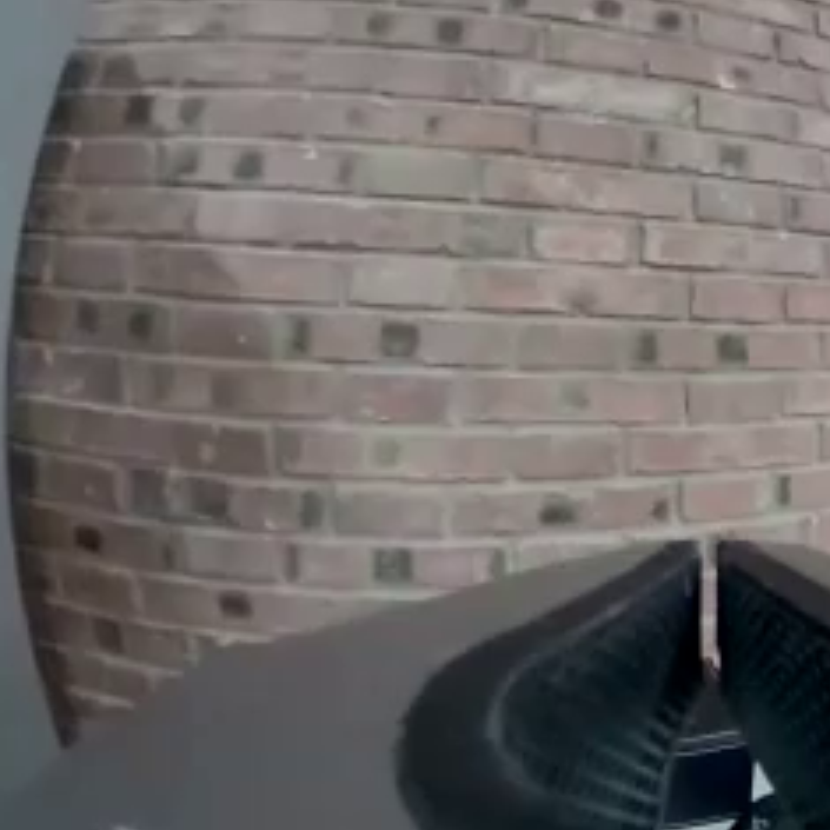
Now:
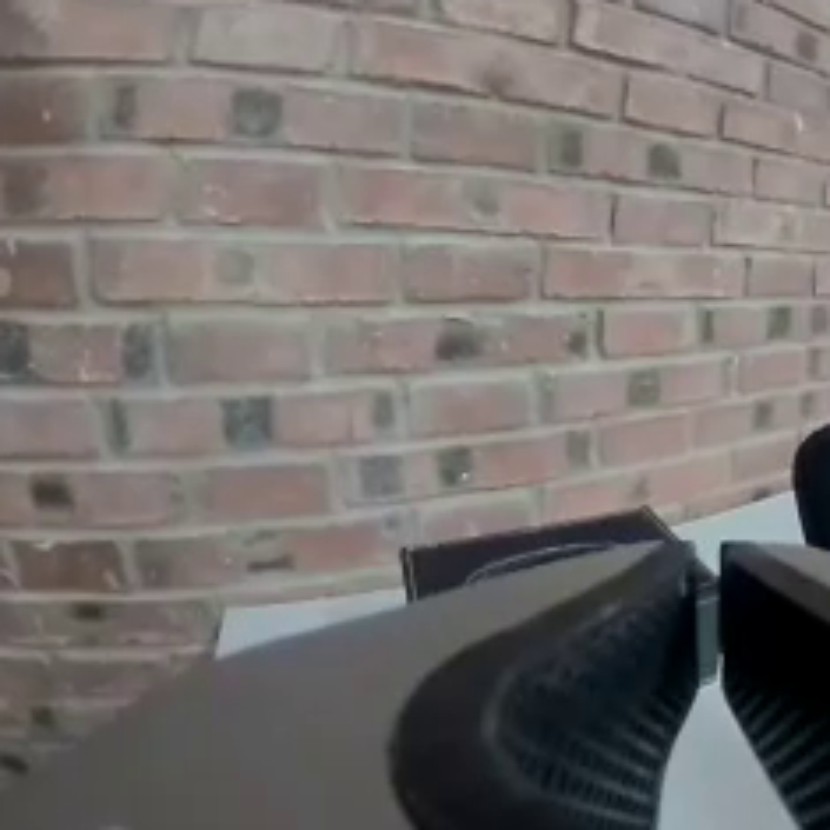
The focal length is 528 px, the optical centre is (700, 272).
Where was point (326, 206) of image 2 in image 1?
[453, 407]
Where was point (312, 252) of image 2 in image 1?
[443, 442]
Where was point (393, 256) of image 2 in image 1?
[506, 444]
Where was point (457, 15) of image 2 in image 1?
[546, 253]
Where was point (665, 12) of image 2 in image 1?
[723, 219]
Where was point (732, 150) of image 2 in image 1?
[797, 329]
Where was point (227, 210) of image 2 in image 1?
[381, 410]
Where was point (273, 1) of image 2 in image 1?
[407, 255]
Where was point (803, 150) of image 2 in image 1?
out of view
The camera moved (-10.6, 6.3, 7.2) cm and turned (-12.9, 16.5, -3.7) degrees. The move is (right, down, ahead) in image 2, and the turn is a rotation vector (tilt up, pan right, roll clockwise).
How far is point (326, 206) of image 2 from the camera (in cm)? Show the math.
Same point in image 1: (453, 407)
Lens distortion: too large to triangulate
Estimated depth ≈ 35.9 cm
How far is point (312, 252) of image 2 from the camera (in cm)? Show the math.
Same point in image 1: (443, 442)
Lens distortion: too large to triangulate
Estimated depth ≈ 35.6 cm
